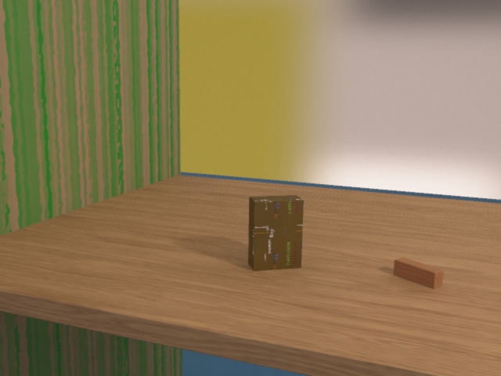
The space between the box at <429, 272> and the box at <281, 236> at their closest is 124 mm.
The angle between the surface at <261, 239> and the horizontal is 90 degrees.
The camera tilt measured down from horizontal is 12 degrees.
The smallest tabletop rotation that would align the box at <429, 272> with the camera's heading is 38 degrees.
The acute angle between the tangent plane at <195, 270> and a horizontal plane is 0 degrees.
